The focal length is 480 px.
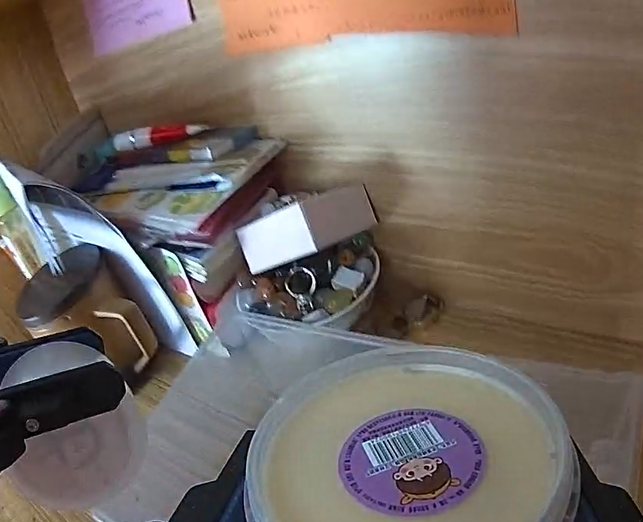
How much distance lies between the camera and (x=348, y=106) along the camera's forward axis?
31.3cm

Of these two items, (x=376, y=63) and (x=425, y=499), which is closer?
(x=425, y=499)

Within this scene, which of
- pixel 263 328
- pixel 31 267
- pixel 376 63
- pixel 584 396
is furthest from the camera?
pixel 31 267

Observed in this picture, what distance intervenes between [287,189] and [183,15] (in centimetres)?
17.1

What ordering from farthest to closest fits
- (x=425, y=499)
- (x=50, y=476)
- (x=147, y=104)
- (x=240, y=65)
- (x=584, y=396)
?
(x=147, y=104) → (x=240, y=65) → (x=584, y=396) → (x=50, y=476) → (x=425, y=499)

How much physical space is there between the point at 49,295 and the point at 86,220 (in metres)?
0.063

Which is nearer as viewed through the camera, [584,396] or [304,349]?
[584,396]

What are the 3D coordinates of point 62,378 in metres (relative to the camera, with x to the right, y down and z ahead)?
(-0.090, 0.036, 0.143)

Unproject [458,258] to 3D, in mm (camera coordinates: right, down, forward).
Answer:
(98, -3, 336)

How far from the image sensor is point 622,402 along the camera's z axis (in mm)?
192

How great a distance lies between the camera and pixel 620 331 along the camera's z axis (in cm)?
28.7

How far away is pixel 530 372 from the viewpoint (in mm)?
213

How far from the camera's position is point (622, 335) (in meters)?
0.287

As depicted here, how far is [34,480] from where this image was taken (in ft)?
0.475

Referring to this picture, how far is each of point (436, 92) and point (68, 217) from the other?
0.305m

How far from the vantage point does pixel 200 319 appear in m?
0.363

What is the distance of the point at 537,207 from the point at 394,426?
0.232 m

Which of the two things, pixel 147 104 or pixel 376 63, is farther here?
pixel 147 104

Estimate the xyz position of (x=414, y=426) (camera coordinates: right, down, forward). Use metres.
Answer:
(0.018, 0.033, 0.090)

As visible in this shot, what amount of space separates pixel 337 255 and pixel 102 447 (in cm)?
22.1

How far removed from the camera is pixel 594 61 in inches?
8.10

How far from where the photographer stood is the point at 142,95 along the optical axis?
41.6 centimetres

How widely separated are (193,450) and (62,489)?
17.1cm
